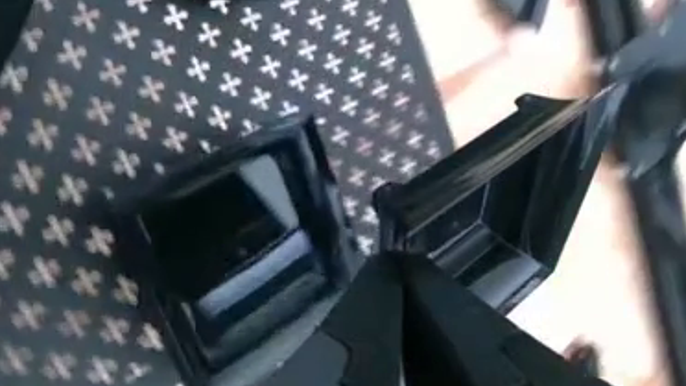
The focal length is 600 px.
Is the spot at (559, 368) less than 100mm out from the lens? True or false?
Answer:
True
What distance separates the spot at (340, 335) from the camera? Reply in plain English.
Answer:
I'd say 74mm.
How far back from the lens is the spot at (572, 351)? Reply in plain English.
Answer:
Estimated at 554mm.
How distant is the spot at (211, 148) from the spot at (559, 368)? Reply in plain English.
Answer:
Roughly 138mm.
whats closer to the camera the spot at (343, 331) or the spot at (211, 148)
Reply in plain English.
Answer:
The spot at (343, 331), it seems.
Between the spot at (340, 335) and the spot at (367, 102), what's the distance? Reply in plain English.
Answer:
That's roughly 154mm.
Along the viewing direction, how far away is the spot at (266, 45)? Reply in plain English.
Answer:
Estimated at 193mm.
